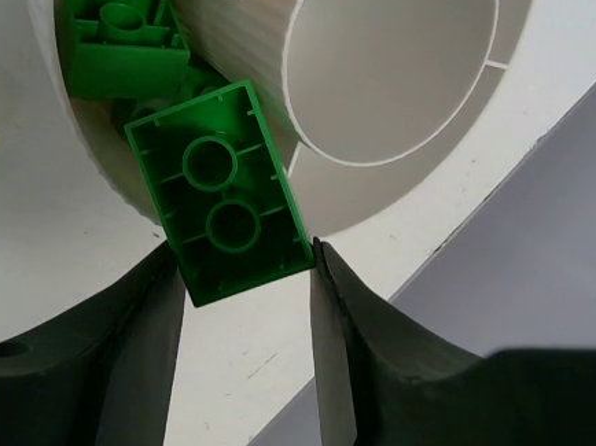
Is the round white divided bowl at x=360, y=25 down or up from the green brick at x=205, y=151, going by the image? up
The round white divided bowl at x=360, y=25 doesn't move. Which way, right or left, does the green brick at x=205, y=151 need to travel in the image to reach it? right
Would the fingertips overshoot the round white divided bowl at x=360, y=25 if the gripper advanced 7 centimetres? yep
